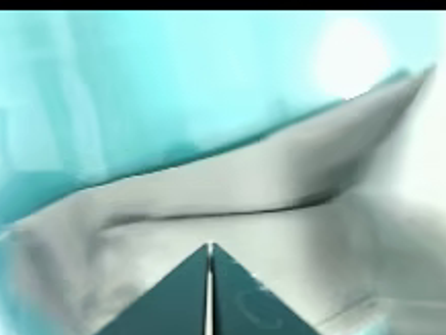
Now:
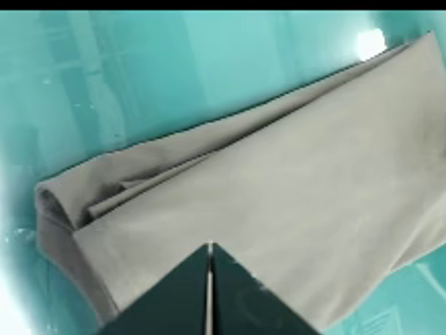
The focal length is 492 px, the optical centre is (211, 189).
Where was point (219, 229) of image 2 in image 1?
hidden
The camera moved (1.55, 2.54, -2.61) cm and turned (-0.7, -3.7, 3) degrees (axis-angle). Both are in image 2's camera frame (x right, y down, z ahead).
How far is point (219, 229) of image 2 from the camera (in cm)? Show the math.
Same point in image 1: hidden, so can't triangulate
Depth ~ 37.9 cm
